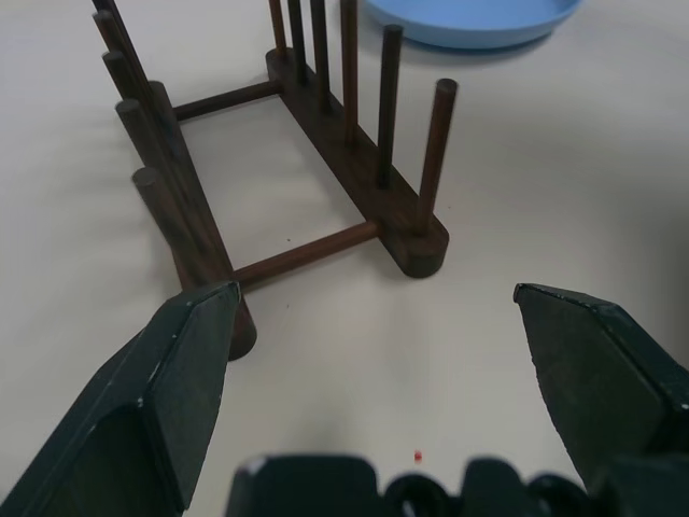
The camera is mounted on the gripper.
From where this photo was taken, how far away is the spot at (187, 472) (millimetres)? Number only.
69

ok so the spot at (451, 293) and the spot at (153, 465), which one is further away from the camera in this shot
spot at (451, 293)

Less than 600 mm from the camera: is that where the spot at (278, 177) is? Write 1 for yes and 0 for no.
1

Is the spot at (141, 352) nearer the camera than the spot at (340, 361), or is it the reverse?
spot at (141, 352)

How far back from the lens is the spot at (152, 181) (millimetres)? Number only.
126

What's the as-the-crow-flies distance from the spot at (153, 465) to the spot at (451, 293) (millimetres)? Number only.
162

